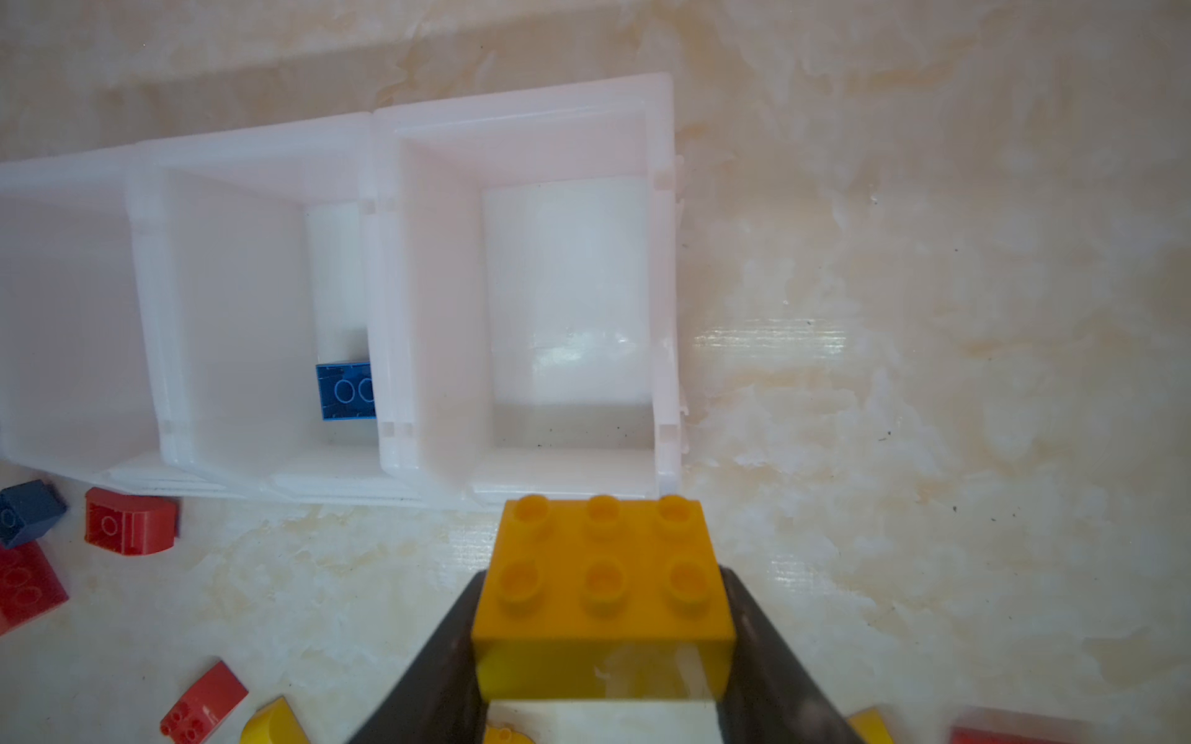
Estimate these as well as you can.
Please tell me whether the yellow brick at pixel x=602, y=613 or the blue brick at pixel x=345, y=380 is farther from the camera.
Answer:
blue brick
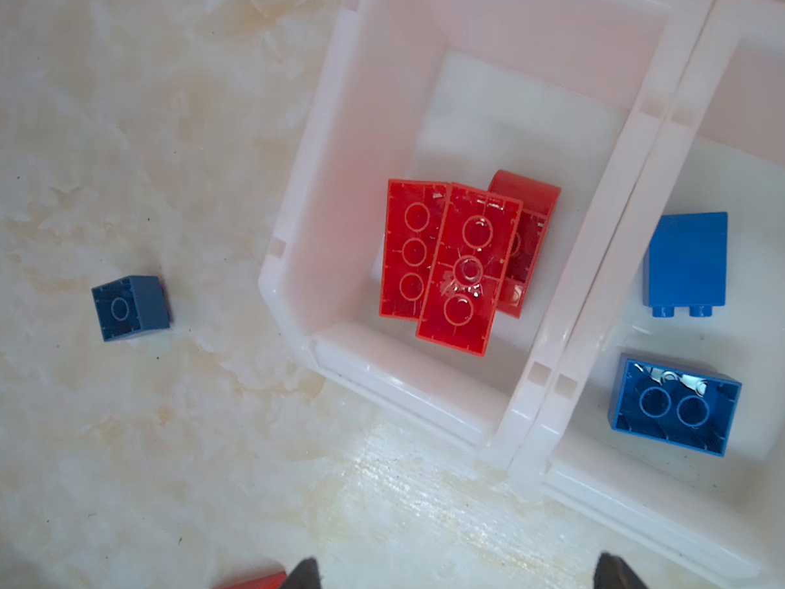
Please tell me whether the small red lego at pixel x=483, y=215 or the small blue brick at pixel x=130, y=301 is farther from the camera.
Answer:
small blue brick
